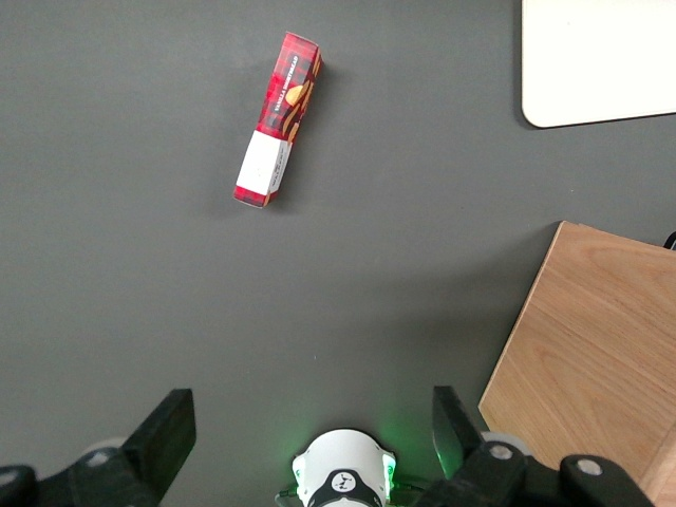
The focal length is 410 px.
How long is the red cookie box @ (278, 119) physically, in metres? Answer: 0.213m
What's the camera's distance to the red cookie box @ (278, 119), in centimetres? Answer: 50.9cm
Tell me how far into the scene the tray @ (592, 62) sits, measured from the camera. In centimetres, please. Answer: 57.7cm
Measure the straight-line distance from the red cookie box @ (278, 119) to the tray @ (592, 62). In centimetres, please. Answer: 45.2cm
